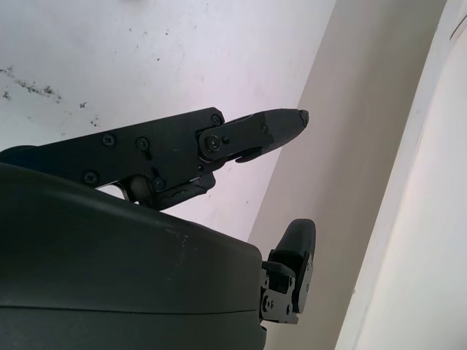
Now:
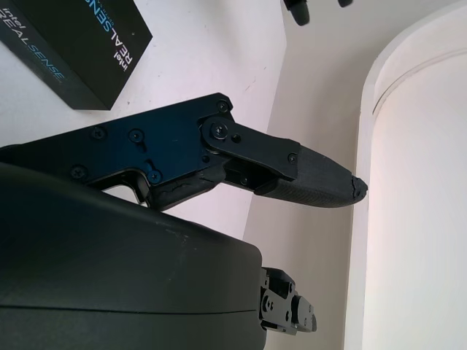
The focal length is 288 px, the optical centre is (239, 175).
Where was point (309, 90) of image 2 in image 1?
[378, 4]
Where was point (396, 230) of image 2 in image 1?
[445, 172]
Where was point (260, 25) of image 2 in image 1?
out of view
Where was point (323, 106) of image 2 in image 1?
[392, 24]
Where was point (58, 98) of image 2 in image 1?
out of view
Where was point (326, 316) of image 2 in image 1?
[351, 243]
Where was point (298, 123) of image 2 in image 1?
[358, 44]
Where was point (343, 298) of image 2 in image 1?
[371, 230]
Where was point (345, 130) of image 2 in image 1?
[412, 55]
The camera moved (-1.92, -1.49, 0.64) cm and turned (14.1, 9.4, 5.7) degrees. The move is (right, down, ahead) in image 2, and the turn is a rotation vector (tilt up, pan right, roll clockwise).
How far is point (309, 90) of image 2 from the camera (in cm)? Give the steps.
In image 1: (378, 4)
Lens distortion: small
Corrected for the turn = (378, 4) rotated by (-14.1, -9.4, -5.7) degrees = (301, 87)
Parallax in x = 301 − 309 = -8 px, too small to triangulate
Estimated depth ≈ 83.8 cm
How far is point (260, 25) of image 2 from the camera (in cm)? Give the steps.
In image 1: out of view, so can't triangulate
Estimated depth ≈ 62.0 cm
